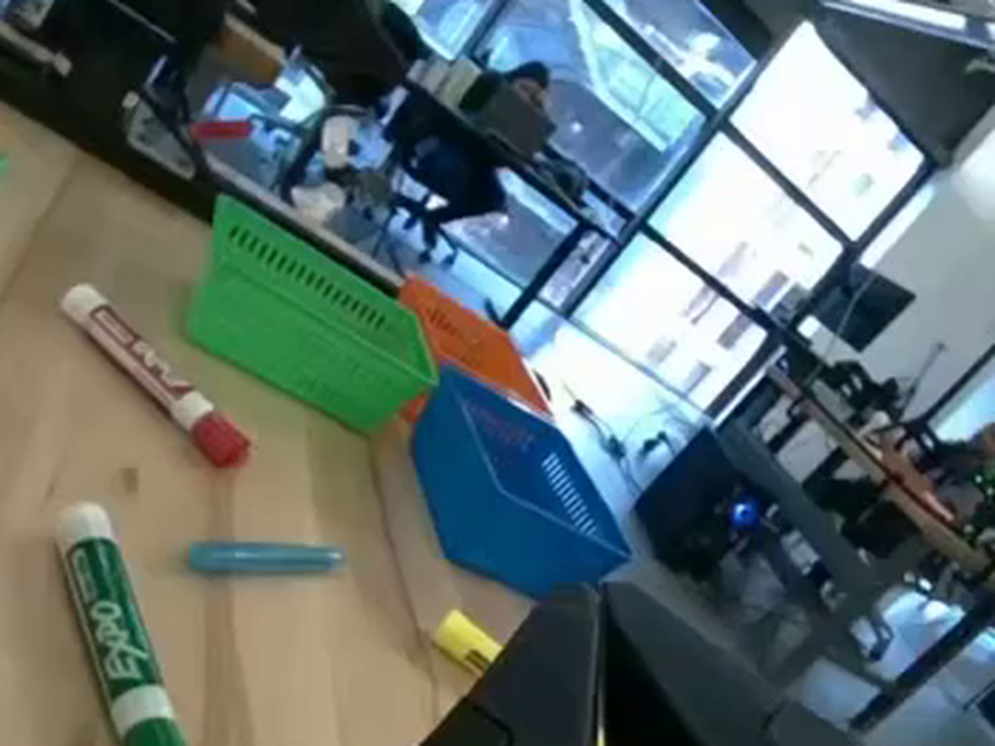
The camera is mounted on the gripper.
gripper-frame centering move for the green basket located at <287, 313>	left: 5.7 in and down: 1.7 in
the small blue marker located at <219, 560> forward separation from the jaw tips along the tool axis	9.4 in
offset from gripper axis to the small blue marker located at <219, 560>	left: 5.3 in and down: 4.2 in
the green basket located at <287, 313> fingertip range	17.5 in
